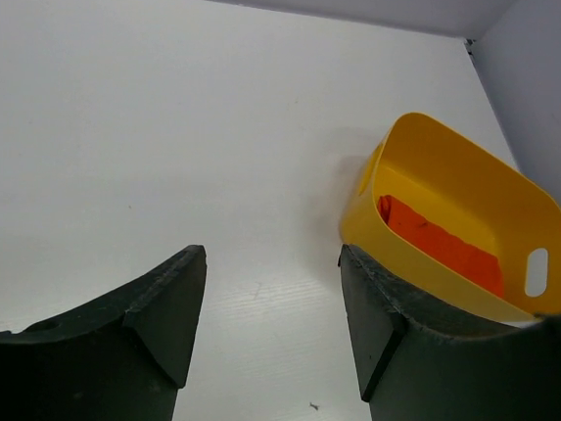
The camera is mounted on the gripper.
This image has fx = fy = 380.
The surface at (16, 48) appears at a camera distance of 0.494 m.
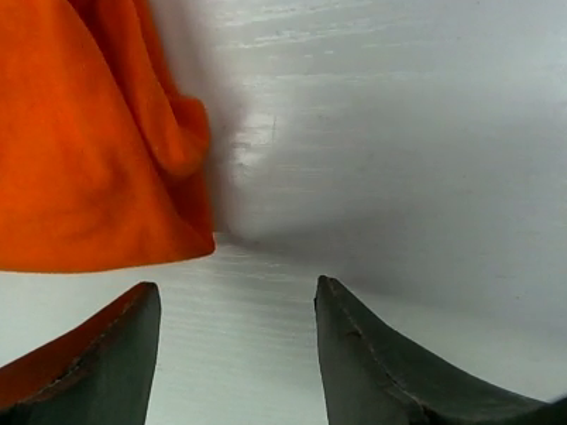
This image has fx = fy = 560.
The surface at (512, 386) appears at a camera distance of 0.157 m.
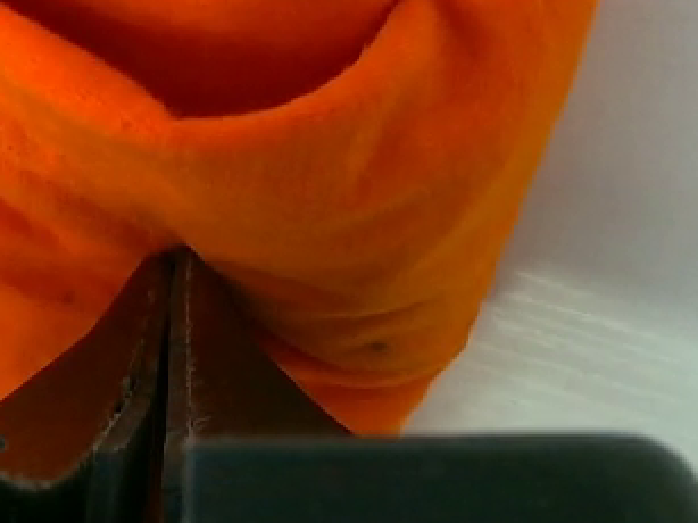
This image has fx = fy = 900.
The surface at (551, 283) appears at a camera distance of 0.153 m.
